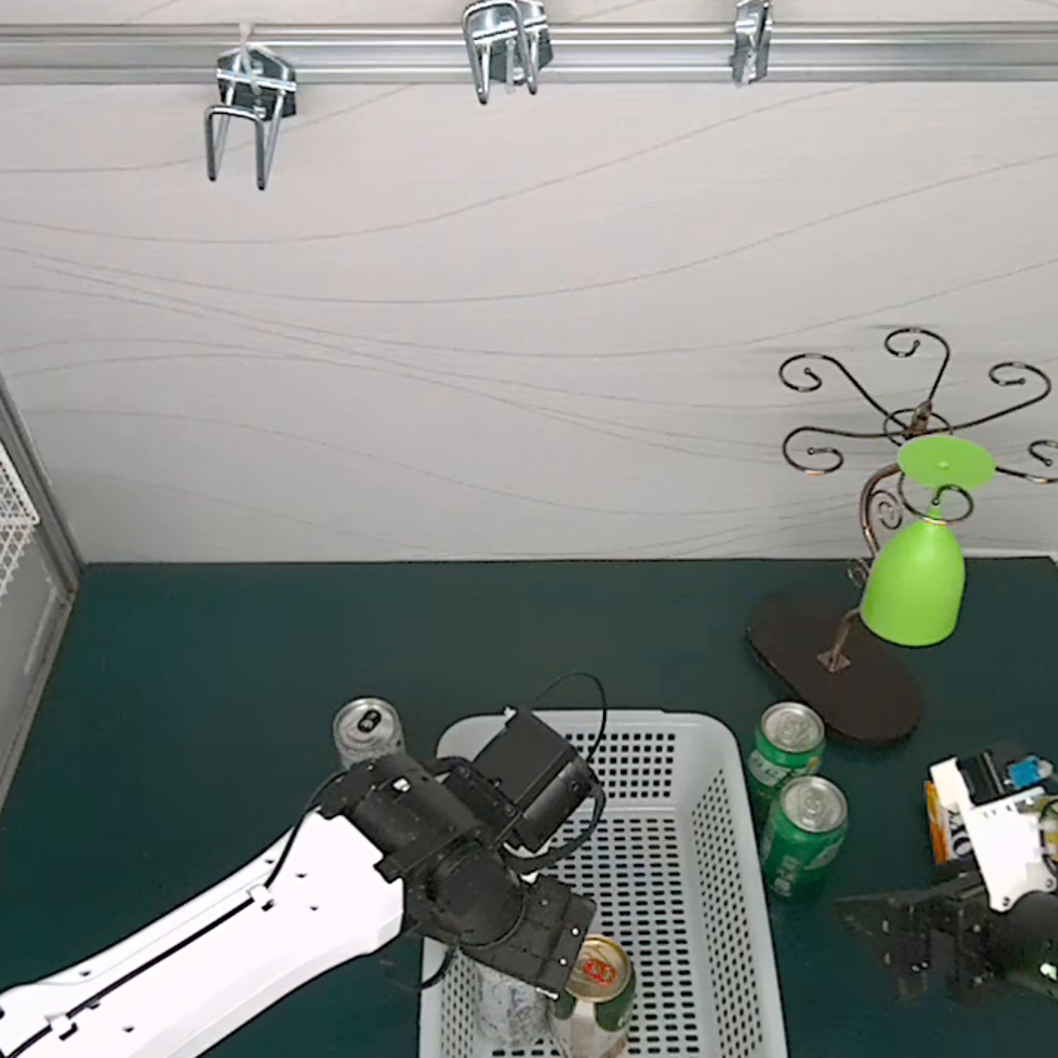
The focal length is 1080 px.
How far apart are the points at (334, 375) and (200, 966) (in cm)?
74.4
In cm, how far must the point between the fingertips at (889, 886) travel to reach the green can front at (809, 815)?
18.3
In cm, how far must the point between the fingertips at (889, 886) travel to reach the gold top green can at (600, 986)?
22.5
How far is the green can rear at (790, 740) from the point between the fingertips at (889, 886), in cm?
24.8
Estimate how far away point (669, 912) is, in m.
0.972
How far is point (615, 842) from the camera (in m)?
1.014
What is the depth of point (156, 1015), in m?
0.454
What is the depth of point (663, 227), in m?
0.964
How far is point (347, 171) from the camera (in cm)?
91.5
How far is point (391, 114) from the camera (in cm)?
88.4
